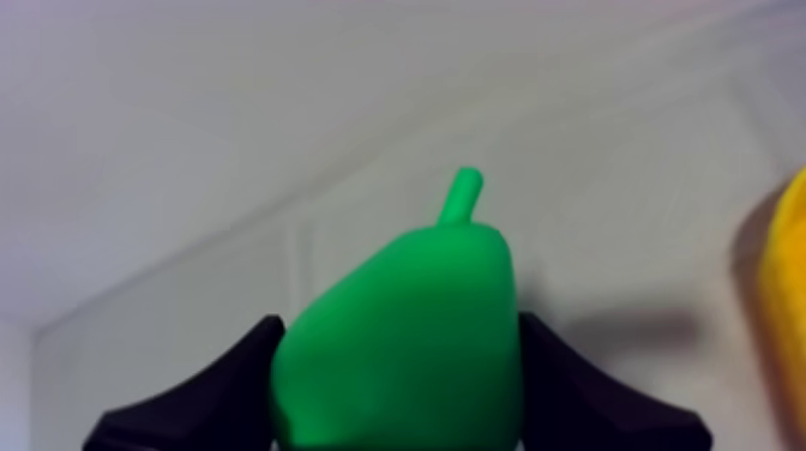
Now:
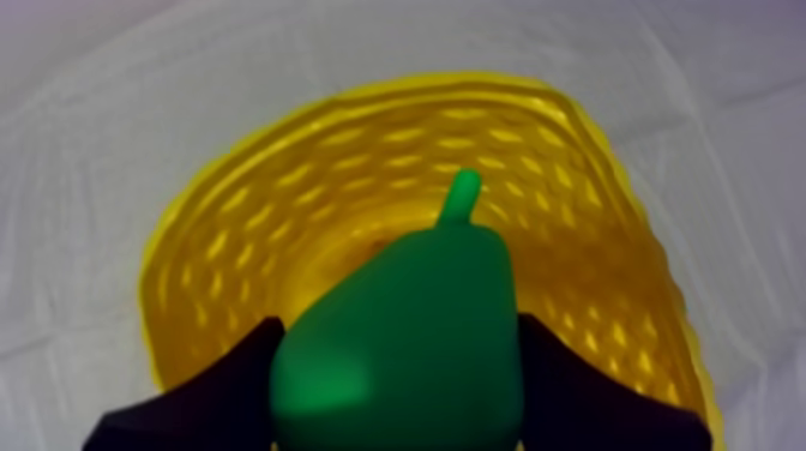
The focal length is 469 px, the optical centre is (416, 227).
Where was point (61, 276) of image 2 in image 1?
[557, 304]
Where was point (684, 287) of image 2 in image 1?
out of view
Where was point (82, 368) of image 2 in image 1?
hidden
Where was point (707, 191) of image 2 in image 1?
out of view
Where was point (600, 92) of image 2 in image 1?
out of view
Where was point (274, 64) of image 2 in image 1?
[707, 143]
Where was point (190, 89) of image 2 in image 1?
[648, 158]
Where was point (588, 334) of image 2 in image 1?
out of view
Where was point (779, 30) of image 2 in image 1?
out of view
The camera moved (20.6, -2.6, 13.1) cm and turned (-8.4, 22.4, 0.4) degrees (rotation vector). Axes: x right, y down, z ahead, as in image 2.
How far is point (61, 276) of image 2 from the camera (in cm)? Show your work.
Match in image 1: (557, 304)
Lens distortion: too large to triangulate
Estimated depth ~ 24.7 cm
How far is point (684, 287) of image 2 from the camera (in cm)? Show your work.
Match in image 1: out of view, so can't triangulate
Estimated depth ~ 24.6 cm
